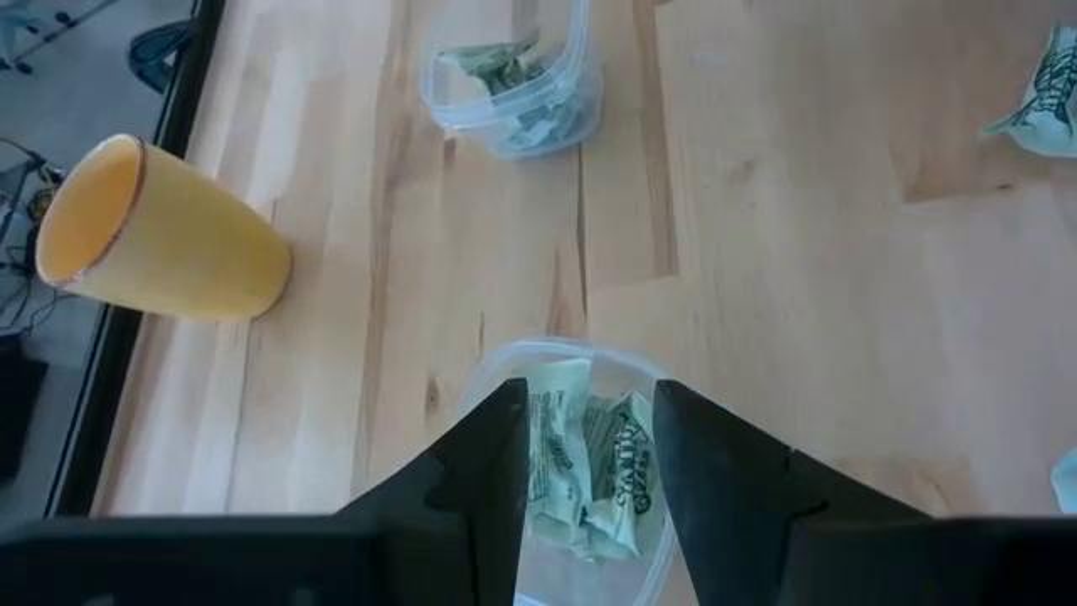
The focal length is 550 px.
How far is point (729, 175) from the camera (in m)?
0.242
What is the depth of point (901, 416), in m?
0.186
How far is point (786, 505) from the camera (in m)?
0.060
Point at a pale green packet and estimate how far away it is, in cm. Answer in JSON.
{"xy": [1037, 125], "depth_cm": 18.6}
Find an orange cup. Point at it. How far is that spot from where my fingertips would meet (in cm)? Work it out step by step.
Where the fingertips would meet: at (593, 403), depth ~ 11.0 cm
Orange cup: at (155, 244), depth ~ 26.9 cm
Ahead = object depth - fingertip depth = 26.9 - 11.0 = 15.9 cm
Right of the fingertips ~ -20.3 cm
Down from the fingertips ~ -5.1 cm
Distance = sqrt(ahead**2 + right**2 + down**2) = sqrt(15.9**2 + (-20.3)**2 + (-5.1)**2) = 26.3 cm
